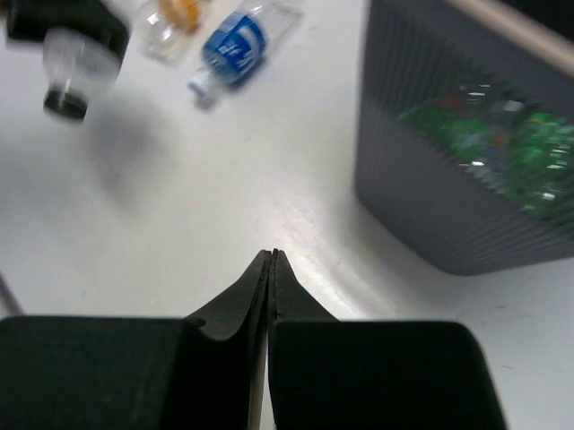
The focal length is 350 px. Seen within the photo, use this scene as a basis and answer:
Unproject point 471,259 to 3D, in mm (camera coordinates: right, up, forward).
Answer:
(164, -35, 311)

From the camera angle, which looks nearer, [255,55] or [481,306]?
[481,306]

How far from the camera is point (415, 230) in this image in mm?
340

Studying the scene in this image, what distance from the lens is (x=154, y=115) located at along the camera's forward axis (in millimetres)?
486

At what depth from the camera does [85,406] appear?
0.094 feet

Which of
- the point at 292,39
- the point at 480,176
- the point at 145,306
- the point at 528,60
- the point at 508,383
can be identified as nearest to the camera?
the point at 528,60

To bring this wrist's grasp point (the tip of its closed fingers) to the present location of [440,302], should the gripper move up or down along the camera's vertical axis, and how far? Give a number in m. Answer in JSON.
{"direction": "down", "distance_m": 0.072}

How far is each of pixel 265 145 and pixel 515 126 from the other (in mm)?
332

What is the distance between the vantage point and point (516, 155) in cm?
17.0

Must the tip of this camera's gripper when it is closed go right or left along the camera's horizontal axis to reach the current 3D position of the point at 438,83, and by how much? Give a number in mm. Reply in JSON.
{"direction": "right", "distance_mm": 80}

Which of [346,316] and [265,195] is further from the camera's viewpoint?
[265,195]

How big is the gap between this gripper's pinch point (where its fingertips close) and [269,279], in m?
0.04

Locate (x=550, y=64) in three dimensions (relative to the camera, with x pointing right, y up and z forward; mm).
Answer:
(90, 53, 119)

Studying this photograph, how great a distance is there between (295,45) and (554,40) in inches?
17.28

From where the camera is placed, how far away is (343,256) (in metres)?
0.40

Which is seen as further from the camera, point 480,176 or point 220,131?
point 220,131

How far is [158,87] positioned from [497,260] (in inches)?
18.61

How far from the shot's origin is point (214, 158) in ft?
1.50

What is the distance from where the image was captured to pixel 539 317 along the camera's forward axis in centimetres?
36.6

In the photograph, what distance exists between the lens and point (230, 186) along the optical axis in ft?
1.45

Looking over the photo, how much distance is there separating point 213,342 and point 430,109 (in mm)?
187

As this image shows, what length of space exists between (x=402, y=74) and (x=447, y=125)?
37 mm

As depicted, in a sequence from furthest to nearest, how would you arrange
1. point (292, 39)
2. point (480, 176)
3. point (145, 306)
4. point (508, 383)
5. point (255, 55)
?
point (292, 39) > point (255, 55) > point (145, 306) > point (508, 383) > point (480, 176)

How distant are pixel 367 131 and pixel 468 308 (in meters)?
0.23

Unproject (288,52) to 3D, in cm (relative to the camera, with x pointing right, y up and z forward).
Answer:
(0.1, 24.1, 50.1)

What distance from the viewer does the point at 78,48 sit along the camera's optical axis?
0.31m

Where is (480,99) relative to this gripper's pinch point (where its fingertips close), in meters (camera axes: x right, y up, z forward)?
(0.094, 0.071, 0.008)
